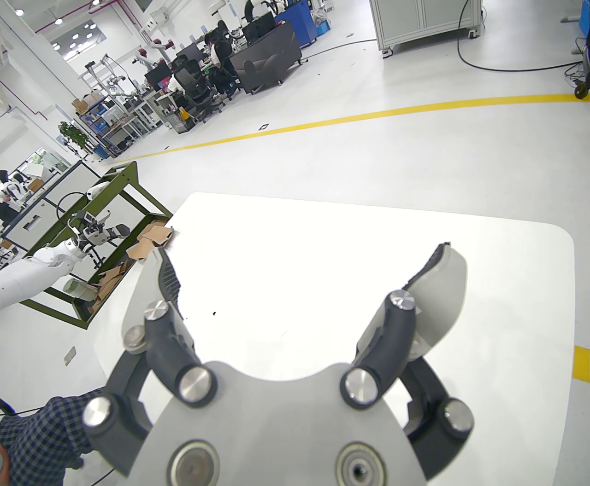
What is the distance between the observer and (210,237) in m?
0.646

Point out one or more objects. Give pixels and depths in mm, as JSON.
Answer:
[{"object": "distant carton", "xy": [154, 234], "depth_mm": 761}]

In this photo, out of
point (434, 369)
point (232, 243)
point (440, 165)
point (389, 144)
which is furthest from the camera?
point (389, 144)

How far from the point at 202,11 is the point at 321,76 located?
3758 millimetres

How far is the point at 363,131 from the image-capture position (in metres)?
1.734

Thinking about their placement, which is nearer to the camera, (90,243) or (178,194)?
(90,243)

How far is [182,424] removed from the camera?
49mm

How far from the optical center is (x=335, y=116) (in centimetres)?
207.6

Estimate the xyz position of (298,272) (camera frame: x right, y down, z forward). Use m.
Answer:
(0.018, 0.085, 0.436)

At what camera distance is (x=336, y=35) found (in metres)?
3.878

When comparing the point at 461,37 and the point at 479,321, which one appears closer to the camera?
the point at 479,321

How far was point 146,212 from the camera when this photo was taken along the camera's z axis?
1277 millimetres

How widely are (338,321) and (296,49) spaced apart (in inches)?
165.07

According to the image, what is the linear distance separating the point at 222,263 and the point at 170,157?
3.631m

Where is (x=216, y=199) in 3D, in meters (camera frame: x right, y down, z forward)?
(-0.260, -0.108, 0.776)

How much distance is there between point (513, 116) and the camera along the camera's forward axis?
116.5 centimetres

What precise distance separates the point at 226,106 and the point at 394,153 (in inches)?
141.46

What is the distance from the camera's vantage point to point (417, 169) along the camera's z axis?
1256 millimetres
